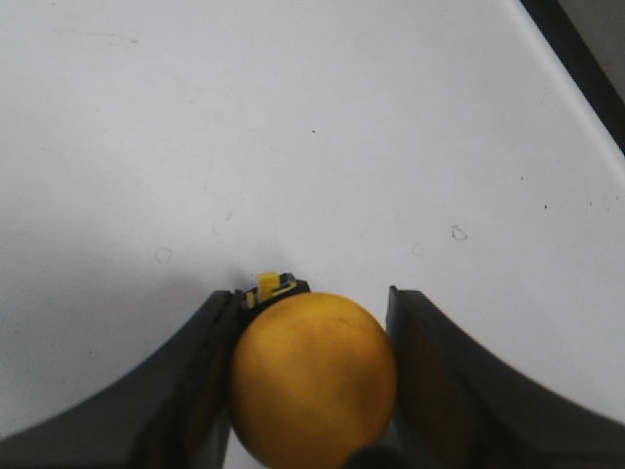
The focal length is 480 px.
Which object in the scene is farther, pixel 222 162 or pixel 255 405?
pixel 222 162

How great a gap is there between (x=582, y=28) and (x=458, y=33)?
7.4cm

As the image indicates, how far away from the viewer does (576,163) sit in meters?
0.253

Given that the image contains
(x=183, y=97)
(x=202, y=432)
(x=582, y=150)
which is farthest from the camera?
(x=582, y=150)

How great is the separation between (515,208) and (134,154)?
0.173 metres

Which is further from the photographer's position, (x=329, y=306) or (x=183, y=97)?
(x=183, y=97)

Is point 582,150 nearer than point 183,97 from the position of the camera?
No

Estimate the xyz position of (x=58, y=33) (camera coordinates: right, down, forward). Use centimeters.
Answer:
(-8.3, -5.8, 15.7)

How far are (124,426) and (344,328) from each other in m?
0.050

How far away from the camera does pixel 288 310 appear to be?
0.348 ft

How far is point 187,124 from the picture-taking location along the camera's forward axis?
0.562 ft

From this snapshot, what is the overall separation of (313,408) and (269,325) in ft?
0.063

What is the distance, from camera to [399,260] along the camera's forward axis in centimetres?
20.3

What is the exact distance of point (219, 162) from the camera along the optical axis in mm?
175

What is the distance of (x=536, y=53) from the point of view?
0.816 ft

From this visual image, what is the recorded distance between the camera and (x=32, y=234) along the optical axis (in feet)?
0.486

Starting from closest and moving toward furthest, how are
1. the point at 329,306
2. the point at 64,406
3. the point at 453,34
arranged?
the point at 329,306
the point at 64,406
the point at 453,34

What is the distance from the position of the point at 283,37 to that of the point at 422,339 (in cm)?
13.8

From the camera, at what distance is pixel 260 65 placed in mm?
185

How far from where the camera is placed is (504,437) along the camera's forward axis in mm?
66

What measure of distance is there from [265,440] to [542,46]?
24.0 cm

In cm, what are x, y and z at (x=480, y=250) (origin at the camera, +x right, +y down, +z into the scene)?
(7.7, 1.7, 22.1)

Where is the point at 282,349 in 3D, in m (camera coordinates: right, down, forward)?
(-0.006, 0.029, 0.101)
